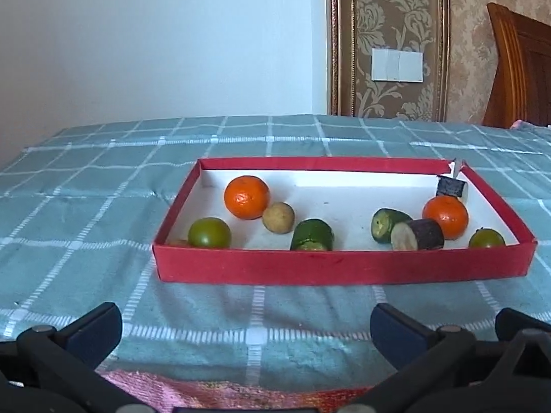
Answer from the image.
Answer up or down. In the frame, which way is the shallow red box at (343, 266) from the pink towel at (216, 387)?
up
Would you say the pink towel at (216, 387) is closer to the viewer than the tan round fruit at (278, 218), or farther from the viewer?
closer
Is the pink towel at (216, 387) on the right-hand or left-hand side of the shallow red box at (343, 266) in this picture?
left
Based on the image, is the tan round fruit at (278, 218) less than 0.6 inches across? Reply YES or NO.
NO
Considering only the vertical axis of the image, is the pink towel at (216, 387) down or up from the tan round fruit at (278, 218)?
down
